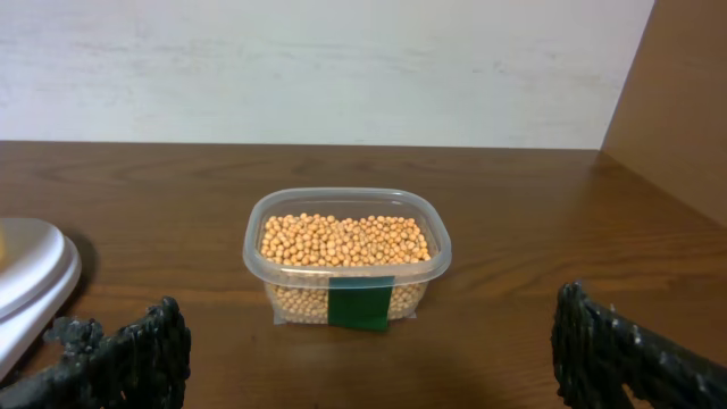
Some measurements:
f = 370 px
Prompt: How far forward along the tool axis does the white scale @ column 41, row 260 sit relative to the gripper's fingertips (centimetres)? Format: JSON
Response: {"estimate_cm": 17.1}

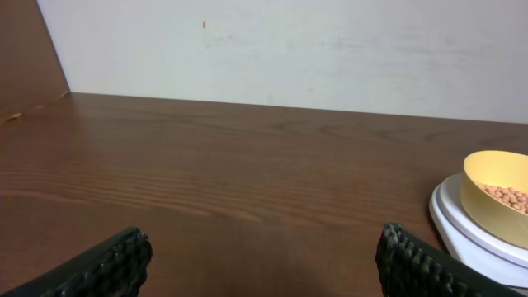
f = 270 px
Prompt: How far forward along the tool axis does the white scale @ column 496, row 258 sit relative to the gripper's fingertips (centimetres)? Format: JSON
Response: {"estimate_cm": 11.5}

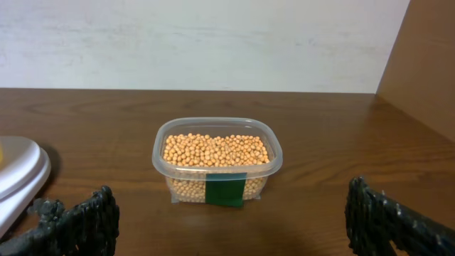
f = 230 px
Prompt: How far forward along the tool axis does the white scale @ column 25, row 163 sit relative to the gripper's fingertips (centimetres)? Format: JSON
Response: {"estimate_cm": 17.0}

